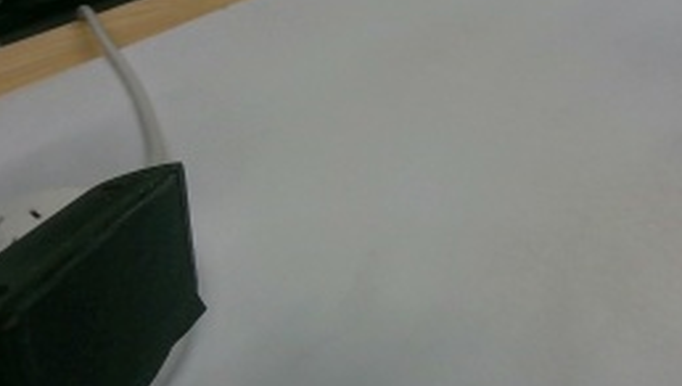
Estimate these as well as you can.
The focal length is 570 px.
Point (130, 130) and point (477, 33) differ in depth, and the closer of them is point (130, 130).
The depth of point (334, 231) is 27 cm.
From the camera's viewpoint, the farther of point (413, 281) and point (455, 72) is point (455, 72).
Ranking point (56, 35) and point (284, 339) by depth, the farther comes out as point (56, 35).
Going straight from point (455, 72) to point (334, 231) covers 15 cm.
